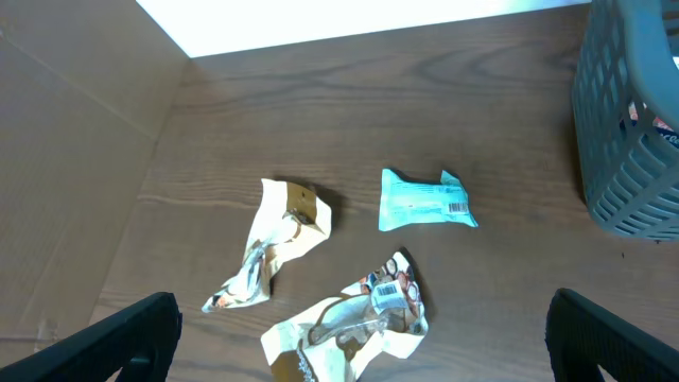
Input: To move the barcode located at 456,207 onto the spot of the wrapper located at 291,224 by the shortest path, which way does it go in the image, left or right? Answer in JSON.
Output: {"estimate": "left"}
Input: Which side edge of the image is the wrapper located at 291,224 not nearer to than the teal packet located at 416,203, right or left? Answer in JSON.
Output: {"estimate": "right"}
Input: If the barcode located at 456,207 were slid straight up to the top edge of the photo, would it still be in the right half? Answer in JSON.
Output: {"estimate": "yes"}
